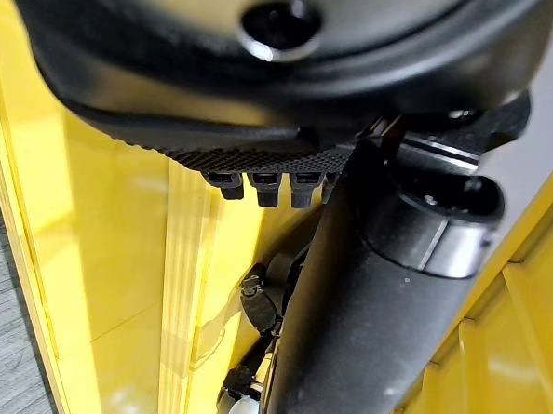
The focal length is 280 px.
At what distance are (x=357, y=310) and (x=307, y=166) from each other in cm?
6.5

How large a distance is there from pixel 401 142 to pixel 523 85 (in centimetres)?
2.8

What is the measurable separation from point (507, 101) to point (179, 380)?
53.8 centimetres

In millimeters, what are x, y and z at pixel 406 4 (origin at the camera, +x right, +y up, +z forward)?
(19, 30, 42)

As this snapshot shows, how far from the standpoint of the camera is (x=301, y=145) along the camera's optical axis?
3.48 inches

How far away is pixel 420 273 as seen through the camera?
8.3 centimetres

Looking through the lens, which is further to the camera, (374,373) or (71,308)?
(71,308)

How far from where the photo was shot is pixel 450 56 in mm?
48

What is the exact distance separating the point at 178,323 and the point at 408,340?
38.8 centimetres

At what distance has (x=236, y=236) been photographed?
1.129 ft

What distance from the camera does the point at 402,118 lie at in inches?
2.72

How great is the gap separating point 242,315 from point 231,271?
0.497 feet

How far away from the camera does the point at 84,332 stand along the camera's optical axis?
28.56 inches

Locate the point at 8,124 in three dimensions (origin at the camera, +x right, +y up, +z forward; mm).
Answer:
(-400, 123, 451)

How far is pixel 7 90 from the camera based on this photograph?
0.439 meters

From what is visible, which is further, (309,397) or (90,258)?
(90,258)

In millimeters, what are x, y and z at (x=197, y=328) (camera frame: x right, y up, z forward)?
(-107, -167, 384)

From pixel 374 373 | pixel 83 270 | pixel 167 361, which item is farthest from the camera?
pixel 83 270

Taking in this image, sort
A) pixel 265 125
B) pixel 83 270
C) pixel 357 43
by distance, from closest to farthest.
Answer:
pixel 357 43 < pixel 265 125 < pixel 83 270

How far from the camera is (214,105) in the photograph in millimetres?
70

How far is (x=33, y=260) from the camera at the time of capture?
57.0cm

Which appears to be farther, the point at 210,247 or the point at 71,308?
the point at 71,308
